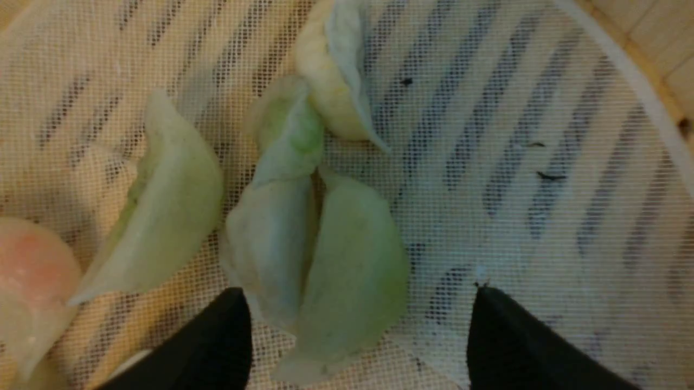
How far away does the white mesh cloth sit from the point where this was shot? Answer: 15.7 centimetres
